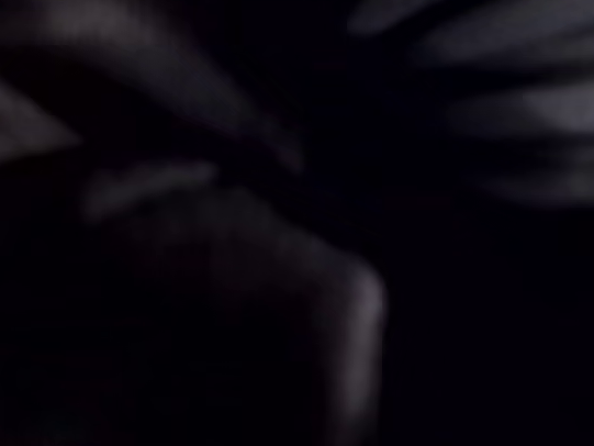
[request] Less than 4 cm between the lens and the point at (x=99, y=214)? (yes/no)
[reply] No
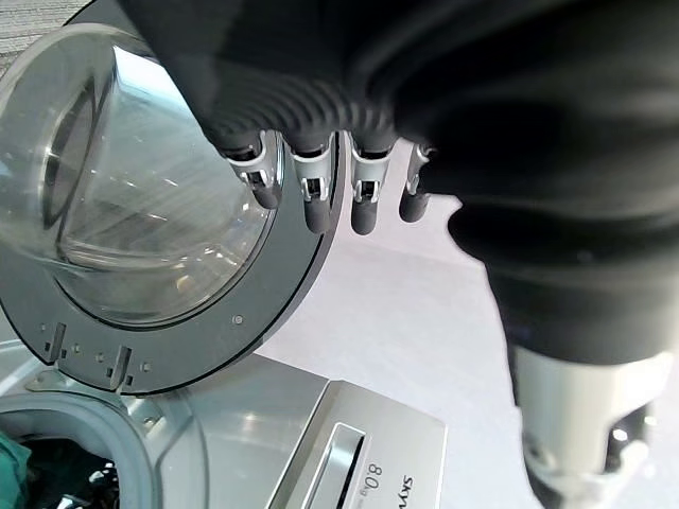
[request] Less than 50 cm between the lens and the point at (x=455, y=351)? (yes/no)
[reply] No
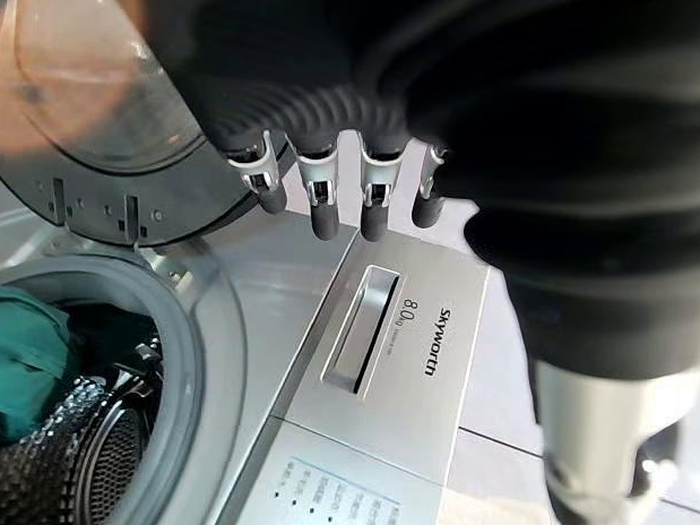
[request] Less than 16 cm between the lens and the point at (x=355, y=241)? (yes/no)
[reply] No
